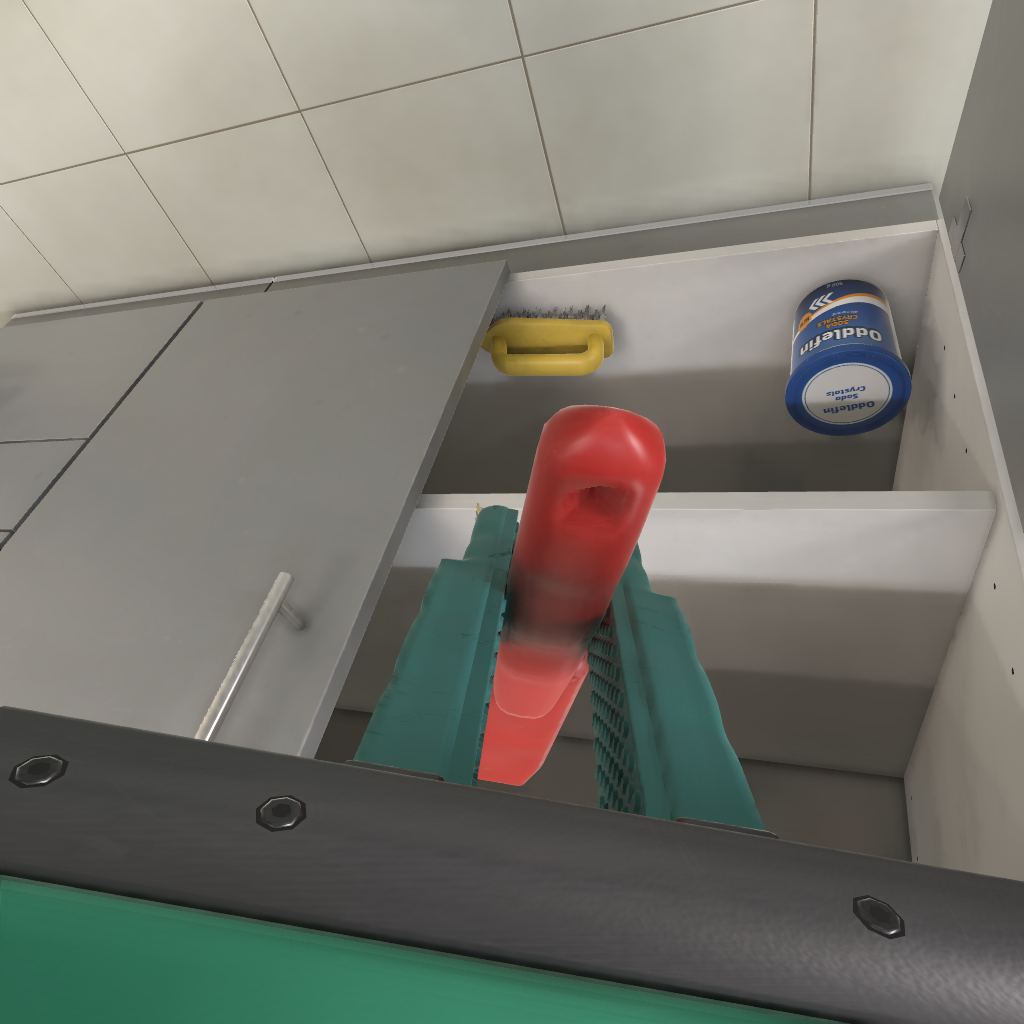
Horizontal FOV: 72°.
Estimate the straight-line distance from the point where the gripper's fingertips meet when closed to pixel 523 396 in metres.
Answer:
0.764

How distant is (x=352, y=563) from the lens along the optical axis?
0.564 metres

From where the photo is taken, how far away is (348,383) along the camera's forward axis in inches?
28.95

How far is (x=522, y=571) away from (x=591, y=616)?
0.069 feet

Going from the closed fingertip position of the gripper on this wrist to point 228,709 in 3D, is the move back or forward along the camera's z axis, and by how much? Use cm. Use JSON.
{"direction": "forward", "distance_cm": 25.1}

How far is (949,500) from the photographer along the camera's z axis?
0.487 meters

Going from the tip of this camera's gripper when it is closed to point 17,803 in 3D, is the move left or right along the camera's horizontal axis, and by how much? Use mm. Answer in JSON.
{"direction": "left", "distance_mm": 57}

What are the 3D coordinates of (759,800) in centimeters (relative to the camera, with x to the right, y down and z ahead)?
(30.4, 35.4, 86.2)

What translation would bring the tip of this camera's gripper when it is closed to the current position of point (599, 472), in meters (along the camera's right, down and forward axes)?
(0.001, -0.018, -0.102)

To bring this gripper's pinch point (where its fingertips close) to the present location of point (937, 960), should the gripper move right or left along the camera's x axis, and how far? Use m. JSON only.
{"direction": "right", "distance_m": 0.027}

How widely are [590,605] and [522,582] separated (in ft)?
0.049

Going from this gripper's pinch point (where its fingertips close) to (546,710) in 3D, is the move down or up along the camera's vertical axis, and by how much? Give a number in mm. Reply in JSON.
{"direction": "down", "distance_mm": 49}

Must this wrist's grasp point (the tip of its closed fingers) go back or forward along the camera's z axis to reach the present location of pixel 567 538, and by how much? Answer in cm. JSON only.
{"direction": "back", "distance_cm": 8.9}

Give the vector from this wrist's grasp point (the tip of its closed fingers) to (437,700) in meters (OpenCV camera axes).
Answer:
(-0.023, 0.017, -0.100)

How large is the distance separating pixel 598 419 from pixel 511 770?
0.820 feet

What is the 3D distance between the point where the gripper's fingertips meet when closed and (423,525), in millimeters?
452

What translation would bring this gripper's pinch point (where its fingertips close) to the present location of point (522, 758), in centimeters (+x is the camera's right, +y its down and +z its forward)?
(-0.7, 9.1, 8.7)

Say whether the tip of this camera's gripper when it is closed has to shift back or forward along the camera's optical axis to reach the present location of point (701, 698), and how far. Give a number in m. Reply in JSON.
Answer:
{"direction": "back", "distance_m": 0.087}

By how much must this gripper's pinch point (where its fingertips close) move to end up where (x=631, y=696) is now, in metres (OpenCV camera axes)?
(0.008, 0.019, -0.089)

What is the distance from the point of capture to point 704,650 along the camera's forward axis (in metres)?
0.708
